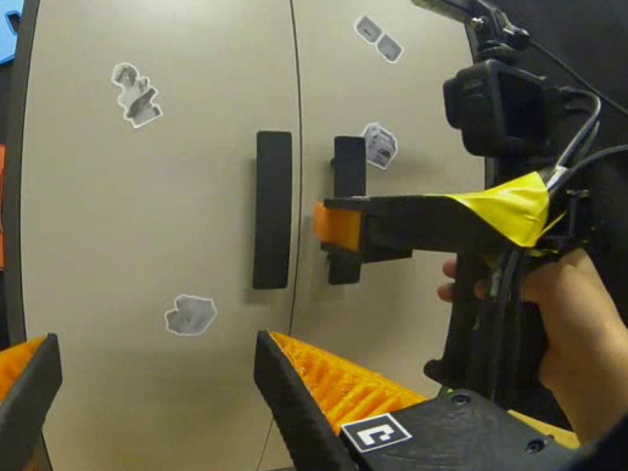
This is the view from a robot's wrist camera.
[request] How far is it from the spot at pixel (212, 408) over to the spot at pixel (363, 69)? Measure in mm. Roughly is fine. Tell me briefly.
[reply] approx 415 mm
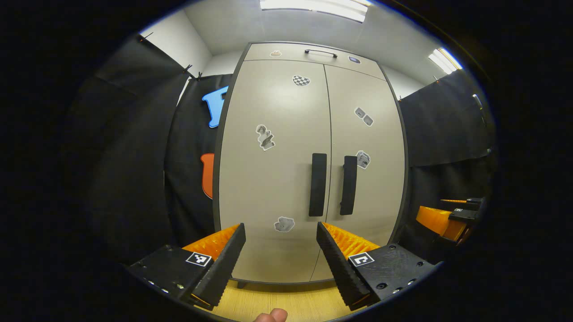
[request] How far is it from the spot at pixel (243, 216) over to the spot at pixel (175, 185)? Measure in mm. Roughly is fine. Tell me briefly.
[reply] approx 676 mm
